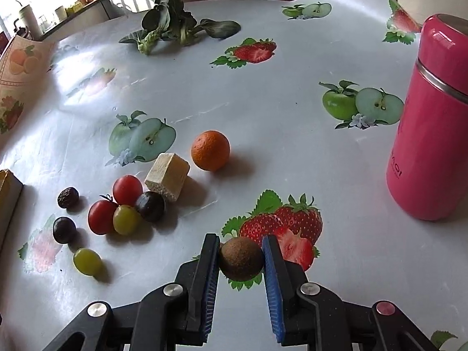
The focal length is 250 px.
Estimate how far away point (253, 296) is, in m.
0.15
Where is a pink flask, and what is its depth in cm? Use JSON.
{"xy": [450, 124], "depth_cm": 9.6}
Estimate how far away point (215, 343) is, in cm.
13.7
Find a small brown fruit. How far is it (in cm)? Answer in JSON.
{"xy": [240, 258], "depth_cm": 10.3}
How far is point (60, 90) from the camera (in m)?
0.36
